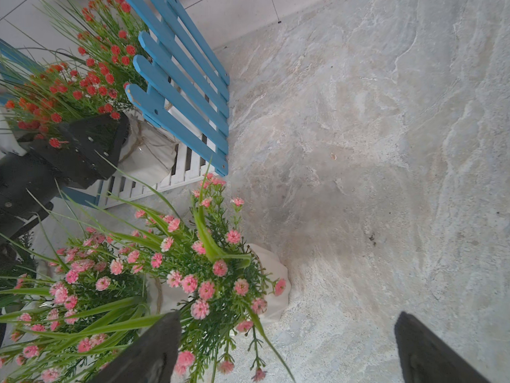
Question: Does the pink blossom at x=201, y=306 sit on the left-hand side of the gripper in this picture?
Answer: Yes.

Question: How far ahead of the fingertips is the pink blossom at x=201, y=306, measured along the gripper's pointing direction? A rough figure will do.
Answer: The pink blossom at x=201, y=306: 3 centimeters.

